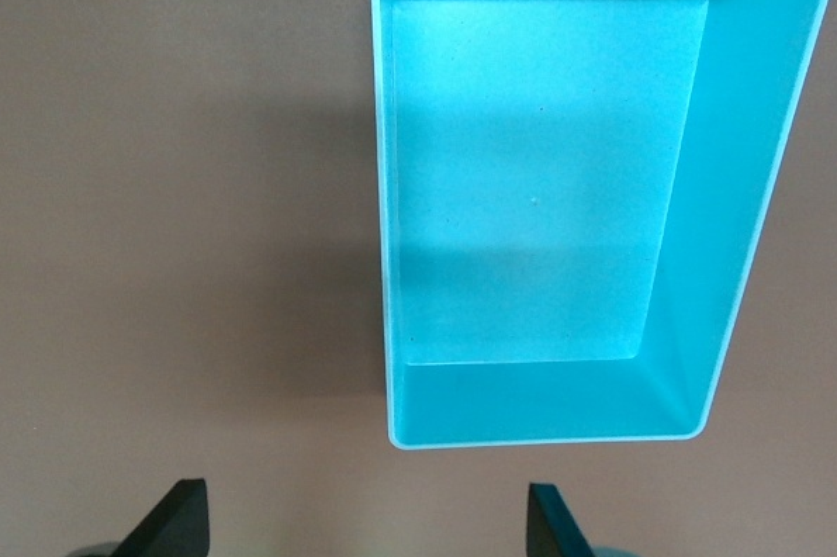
Q1. Tell me the sideways offset of the box located at column 547, row 197 relative to the end effector. (in inches)
A1. 4.9 inches to the right

Q2. How far must the end effector move forward until its tips are level with the box located at column 547, row 197, in inches?
A2. 11.1 inches

